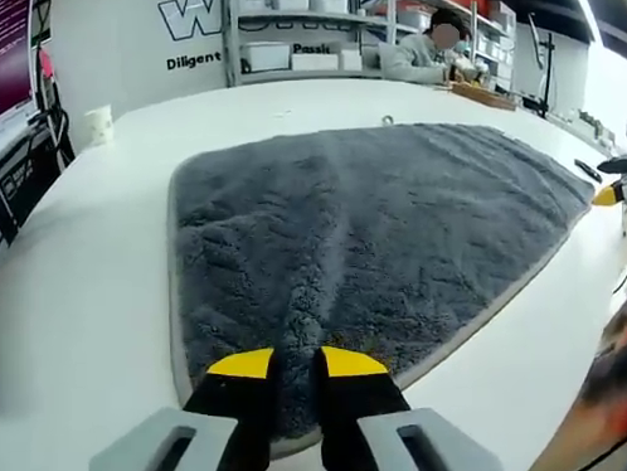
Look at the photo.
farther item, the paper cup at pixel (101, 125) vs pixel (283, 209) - the paper cup at pixel (101, 125)
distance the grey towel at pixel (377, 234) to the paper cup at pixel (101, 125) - 617 millimetres
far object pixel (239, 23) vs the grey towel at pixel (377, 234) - pixel (239, 23)
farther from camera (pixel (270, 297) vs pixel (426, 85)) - pixel (426, 85)
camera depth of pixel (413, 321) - 136 millimetres
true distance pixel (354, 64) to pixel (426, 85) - 1456 millimetres
